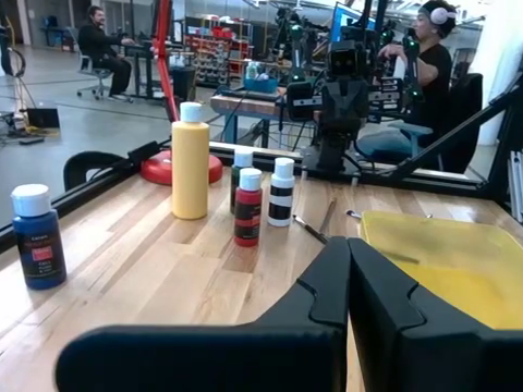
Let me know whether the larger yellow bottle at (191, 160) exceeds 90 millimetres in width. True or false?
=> false
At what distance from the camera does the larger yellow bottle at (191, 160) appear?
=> 0.493 metres
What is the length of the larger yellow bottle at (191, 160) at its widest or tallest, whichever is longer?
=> 0.169 metres
